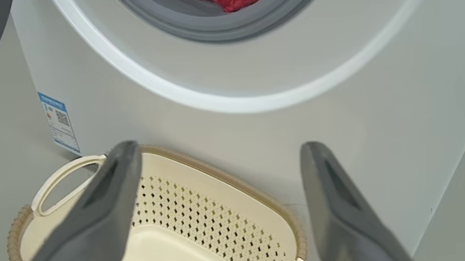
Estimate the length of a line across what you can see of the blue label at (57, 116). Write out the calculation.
Physical size ≈ 9.9 cm
Opposite edges: (50, 97), (70, 150)
Size in pixels = sqrt((70 - 50)^2 + (150 - 97)^2) = 57 px
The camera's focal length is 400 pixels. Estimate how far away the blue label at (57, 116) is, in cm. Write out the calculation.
Depth = focal length * physical size / size in pixels = 400 * 9.9 / 57 = 69.5 cm
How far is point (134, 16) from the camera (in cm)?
47.6
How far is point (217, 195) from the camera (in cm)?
51.5
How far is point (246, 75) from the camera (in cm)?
43.4
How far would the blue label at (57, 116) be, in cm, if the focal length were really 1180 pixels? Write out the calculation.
Depth = focal length * physical size / size in pixels = 1180 * 9.9 / 57 = 204.9 cm
